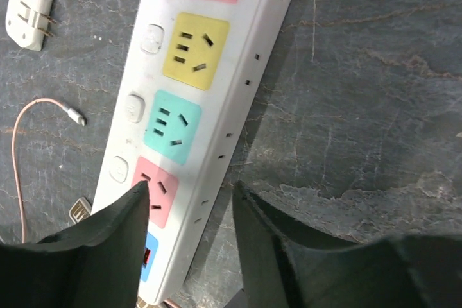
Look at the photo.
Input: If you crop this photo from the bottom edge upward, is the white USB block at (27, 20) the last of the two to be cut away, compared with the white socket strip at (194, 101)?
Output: yes
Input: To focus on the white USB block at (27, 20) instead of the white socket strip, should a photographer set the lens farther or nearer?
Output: farther
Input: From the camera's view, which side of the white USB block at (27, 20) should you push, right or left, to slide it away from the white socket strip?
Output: right
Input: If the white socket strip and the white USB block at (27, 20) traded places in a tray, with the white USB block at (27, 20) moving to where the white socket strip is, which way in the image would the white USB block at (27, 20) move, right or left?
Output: right
